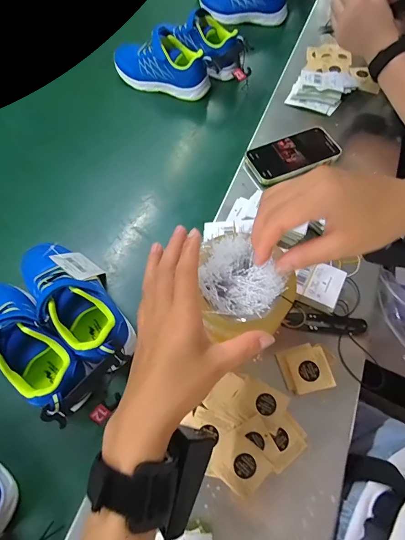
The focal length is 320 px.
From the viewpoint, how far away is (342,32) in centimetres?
52.5

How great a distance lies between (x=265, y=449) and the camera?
0.34m

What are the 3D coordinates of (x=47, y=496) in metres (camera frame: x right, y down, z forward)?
(-0.171, 0.250, 0.356)

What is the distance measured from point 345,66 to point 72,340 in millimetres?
714

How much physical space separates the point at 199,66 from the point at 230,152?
0.17 meters

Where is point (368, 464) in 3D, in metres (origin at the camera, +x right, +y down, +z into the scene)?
(0.181, 0.212, 0.351)

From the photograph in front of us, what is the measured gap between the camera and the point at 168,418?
0.22 meters

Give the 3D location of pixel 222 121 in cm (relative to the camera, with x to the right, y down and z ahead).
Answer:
(4.3, -32.1, 69.9)

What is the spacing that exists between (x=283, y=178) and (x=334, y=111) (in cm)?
21.0

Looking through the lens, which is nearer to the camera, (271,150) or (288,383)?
(288,383)

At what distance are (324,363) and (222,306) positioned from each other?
0.17m

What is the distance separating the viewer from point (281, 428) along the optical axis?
352mm

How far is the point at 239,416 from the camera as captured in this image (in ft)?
1.15

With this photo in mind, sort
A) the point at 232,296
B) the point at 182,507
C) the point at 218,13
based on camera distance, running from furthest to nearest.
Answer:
the point at 218,13, the point at 232,296, the point at 182,507

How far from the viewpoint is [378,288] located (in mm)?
470

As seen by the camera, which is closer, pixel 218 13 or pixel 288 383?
pixel 288 383

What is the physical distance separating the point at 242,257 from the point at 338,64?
0.58 meters

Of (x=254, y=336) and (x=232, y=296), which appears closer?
(x=254, y=336)

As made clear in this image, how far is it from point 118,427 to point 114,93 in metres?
0.67

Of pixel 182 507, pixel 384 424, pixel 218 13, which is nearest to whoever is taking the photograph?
pixel 182 507

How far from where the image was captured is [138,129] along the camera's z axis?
0.67m

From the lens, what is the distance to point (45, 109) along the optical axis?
0.64 meters

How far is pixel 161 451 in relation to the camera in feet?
0.68
